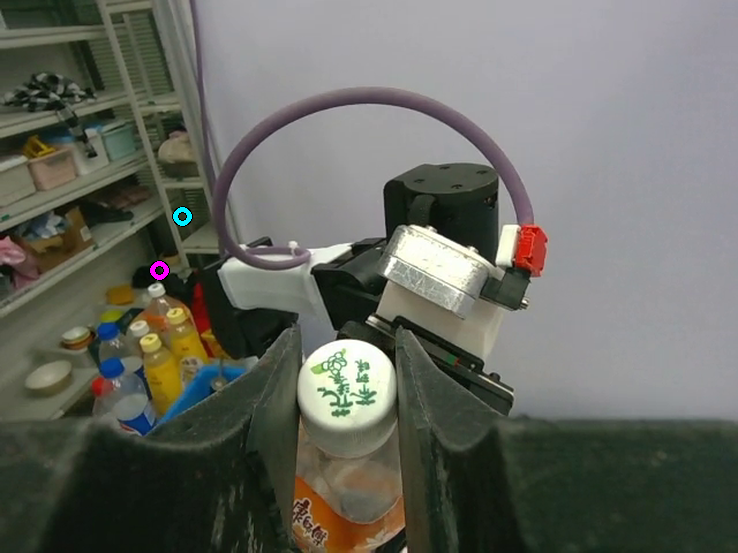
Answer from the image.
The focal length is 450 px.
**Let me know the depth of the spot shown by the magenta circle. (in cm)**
Around 275 centimeters.

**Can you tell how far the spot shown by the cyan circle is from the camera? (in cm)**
Around 264 centimeters.

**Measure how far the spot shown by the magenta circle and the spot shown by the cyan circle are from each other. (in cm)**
Around 38 centimeters.

